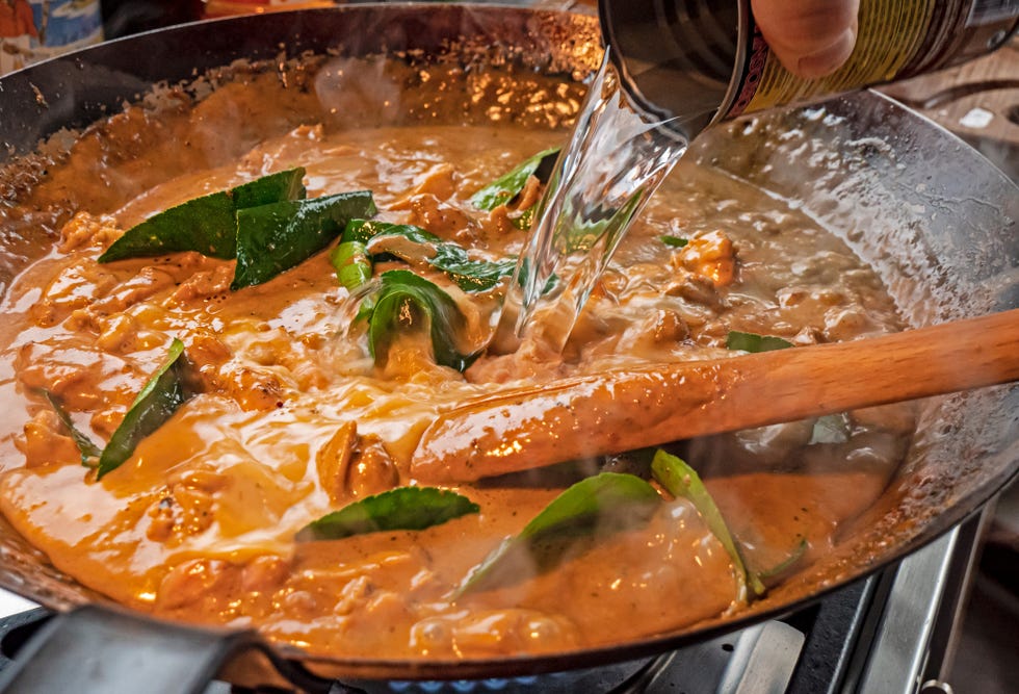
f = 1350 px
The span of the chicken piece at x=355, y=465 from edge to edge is 0.024 meters.
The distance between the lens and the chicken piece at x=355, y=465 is 0.378 meters.
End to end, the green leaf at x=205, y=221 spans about 0.078 meters.
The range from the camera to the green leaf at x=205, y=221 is 0.488 meters.
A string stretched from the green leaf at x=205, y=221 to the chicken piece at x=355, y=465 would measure 0.151 meters.
